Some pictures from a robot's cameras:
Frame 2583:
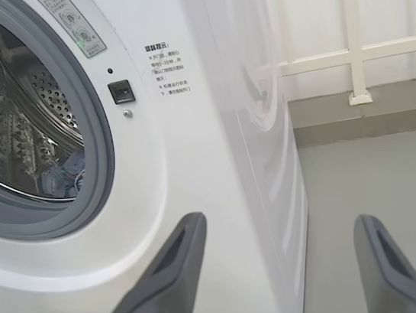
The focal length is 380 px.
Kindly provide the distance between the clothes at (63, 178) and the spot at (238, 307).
The straight-line distance between the clothes at (63, 178) and the spot at (238, 307) is 389 millimeters.
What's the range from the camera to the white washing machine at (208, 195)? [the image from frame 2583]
The white washing machine at (208, 195) lies at roughly 393 millimeters from the camera.
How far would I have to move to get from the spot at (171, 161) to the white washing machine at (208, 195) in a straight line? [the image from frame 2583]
Taking depth into account, the spot at (171, 161) and the white washing machine at (208, 195) are 50 millimeters apart.
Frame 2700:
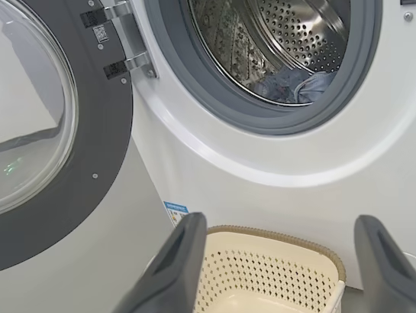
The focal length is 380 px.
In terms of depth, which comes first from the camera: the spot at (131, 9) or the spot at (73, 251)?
Between the spot at (131, 9) and the spot at (73, 251), the one that comes first in depth is the spot at (131, 9).
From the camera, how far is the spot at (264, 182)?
The camera is separated from the spot at (264, 182) by 548 millimeters.
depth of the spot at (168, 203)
The camera is separated from the spot at (168, 203) by 742 millimeters.
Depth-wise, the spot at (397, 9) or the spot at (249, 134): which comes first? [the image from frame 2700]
In the depth comparison of the spot at (397, 9) and the spot at (249, 134), the closer one is the spot at (397, 9).
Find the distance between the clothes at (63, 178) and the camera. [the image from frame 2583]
Along the camera's viewing axis, the clothes at (63, 178) are 691 millimeters out.
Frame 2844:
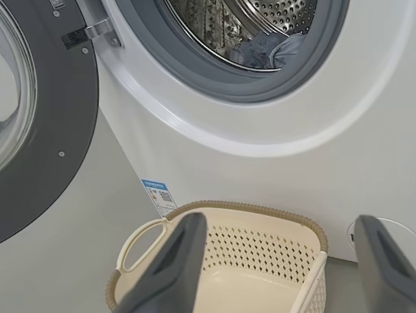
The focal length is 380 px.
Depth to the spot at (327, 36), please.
The camera is separated from the spot at (327, 36) by 374 millimeters.
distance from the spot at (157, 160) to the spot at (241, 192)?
distance from the spot at (157, 160) to the spot at (241, 192) is roughly 166 millimeters
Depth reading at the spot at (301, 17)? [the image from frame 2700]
Relative to the camera, the spot at (301, 17) sits at a depth of 714 millimeters.
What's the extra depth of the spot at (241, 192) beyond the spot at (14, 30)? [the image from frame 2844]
The distance from the camera to the spot at (241, 192) exceeds that to the spot at (14, 30) by 104 millimeters.
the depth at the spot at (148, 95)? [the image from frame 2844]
The camera's distance to the spot at (148, 95) comes out to 585 millimeters.
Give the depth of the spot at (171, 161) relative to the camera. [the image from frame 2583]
Seen from the camera, the spot at (171, 161) lies at a depth of 384 millimeters.
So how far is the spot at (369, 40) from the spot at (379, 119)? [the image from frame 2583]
The spot at (369, 40) and the spot at (379, 119) are 221 millimeters apart.
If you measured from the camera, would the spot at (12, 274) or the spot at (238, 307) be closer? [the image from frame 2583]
Of the two, the spot at (12, 274) and the spot at (238, 307), the one nearest the camera is the spot at (238, 307).
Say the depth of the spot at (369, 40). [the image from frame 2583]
The photo places the spot at (369, 40) at a depth of 977 millimeters.
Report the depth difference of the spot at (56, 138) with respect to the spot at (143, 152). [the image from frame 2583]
The additional distance from the camera to the spot at (56, 138), beyond the spot at (143, 152), is 354 millimeters.
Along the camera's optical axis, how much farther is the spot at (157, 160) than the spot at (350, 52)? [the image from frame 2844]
Measured from the camera, the spot at (157, 160) sits behind the spot at (350, 52) by 287 millimeters.
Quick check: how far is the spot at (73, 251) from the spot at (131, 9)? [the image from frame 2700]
The spot at (131, 9) lies at a distance from the spot at (73, 251) of about 585 millimeters.
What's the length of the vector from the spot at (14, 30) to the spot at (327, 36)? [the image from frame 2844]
The 3D distance between the spot at (14, 30) and the spot at (327, 36) comes to 360 millimeters.
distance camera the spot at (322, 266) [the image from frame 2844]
The z-distance from the camera to the spot at (322, 266) is 424 millimeters.
